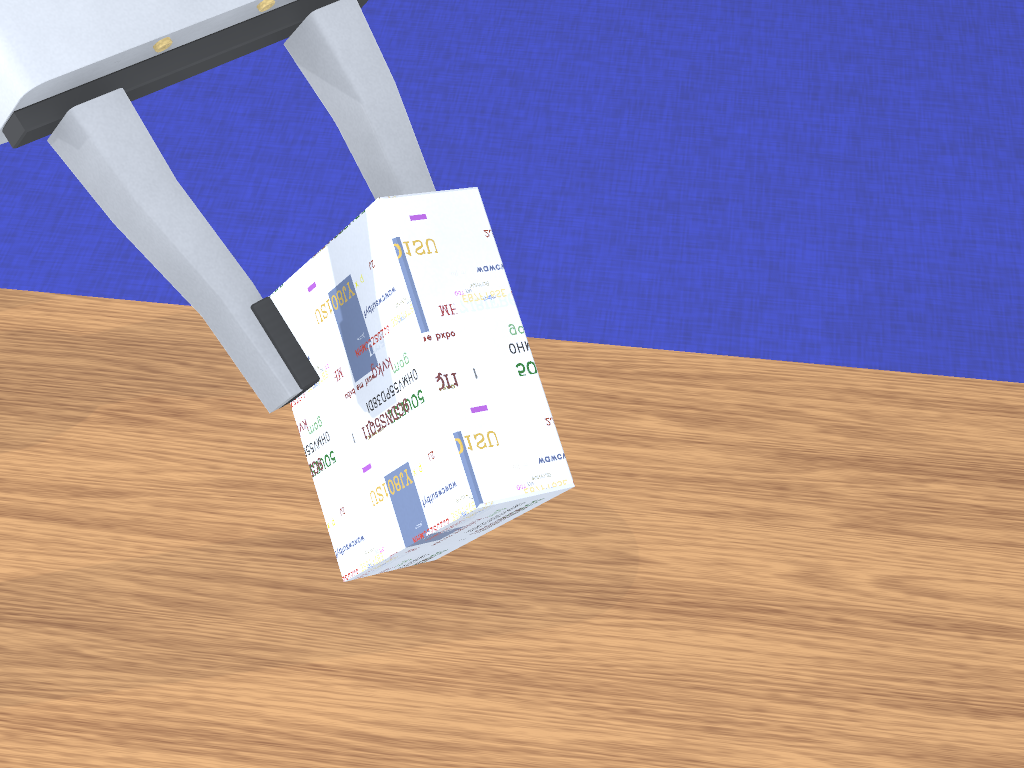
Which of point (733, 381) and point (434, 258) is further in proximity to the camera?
point (733, 381)

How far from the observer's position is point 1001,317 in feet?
7.068

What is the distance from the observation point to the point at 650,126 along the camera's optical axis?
2.420 meters

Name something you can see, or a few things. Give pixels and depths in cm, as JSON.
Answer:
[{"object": "box", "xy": [418, 384], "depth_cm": 46.0}]

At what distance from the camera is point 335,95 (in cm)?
51.3

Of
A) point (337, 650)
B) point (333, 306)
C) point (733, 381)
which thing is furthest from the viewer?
point (733, 381)

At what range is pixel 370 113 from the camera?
0.506 m

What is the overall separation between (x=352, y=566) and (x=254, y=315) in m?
0.076

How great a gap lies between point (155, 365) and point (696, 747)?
0.363 m

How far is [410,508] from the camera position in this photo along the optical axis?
472 mm

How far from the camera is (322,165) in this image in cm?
235.3

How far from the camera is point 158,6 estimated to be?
1.546 feet

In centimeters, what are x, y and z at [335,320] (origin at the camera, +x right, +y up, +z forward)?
(-4.6, 1.6, 48.9)

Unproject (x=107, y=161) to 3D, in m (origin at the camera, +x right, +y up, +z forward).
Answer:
(-0.099, 0.054, 0.460)

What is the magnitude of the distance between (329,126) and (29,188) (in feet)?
1.257

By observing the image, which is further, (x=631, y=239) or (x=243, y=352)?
(x=631, y=239)

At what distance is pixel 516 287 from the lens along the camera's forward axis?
7.167 feet
